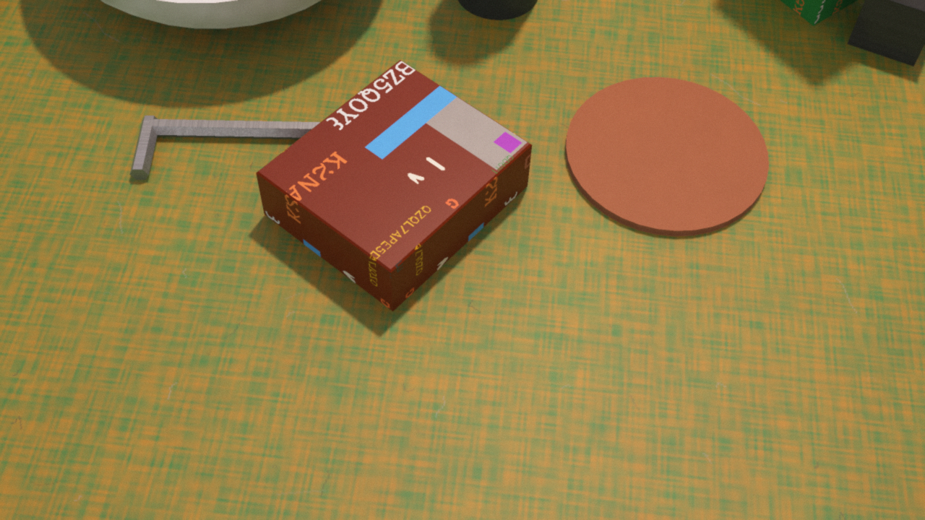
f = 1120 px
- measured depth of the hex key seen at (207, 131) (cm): 49.6
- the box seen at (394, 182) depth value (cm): 45.1
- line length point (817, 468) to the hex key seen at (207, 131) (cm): 29.1
